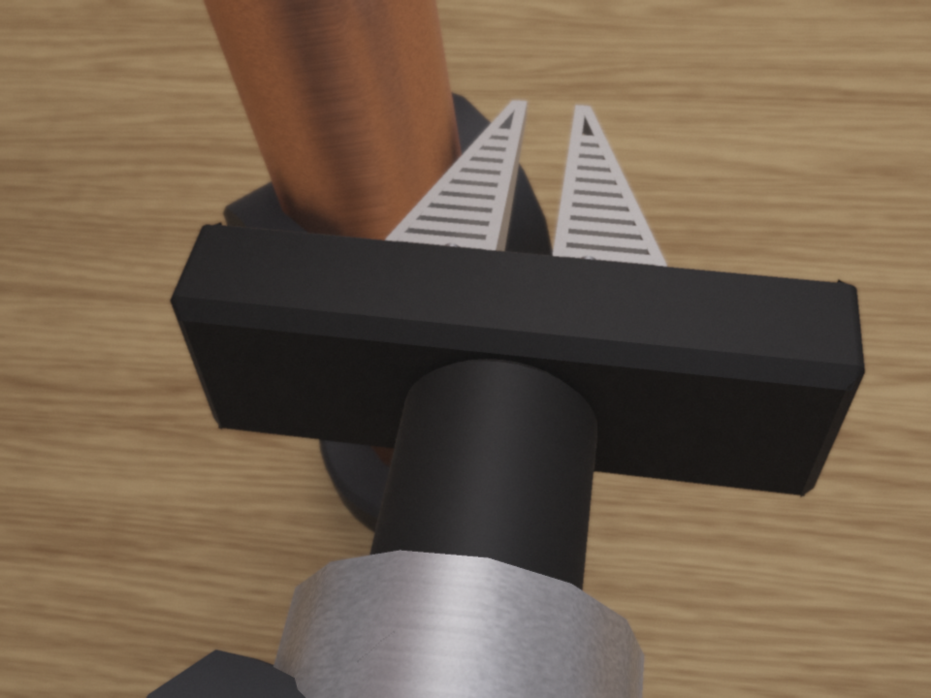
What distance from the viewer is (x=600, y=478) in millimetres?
591

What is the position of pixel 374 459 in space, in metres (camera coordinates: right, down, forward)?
(-0.049, 0.059, 0.573)

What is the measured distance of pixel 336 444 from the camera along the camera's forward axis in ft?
1.903

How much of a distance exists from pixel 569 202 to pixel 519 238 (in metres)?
0.141

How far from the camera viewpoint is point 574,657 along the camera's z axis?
0.189 m

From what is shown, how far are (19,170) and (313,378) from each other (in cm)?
60.7

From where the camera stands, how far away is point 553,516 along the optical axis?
0.220m

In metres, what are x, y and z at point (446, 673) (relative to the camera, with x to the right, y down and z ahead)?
(-0.003, 0.055, 0.180)

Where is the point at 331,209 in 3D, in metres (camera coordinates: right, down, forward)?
(-0.049, -0.051, 0.388)

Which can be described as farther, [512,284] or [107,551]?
[107,551]

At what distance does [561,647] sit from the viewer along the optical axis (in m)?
0.188

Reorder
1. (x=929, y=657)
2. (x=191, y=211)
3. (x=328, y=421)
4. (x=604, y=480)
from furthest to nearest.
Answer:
(x=191, y=211) > (x=604, y=480) > (x=929, y=657) > (x=328, y=421)

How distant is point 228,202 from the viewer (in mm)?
737

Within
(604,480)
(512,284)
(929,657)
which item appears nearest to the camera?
(512,284)

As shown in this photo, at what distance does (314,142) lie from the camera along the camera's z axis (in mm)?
360

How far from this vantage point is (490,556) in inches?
8.21

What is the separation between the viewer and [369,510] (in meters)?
0.559

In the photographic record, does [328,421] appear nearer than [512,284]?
No

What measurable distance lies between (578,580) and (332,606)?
2.15 inches

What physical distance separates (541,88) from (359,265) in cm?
54.7

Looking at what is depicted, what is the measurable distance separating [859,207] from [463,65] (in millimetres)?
303

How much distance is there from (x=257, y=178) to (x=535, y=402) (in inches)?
21.81
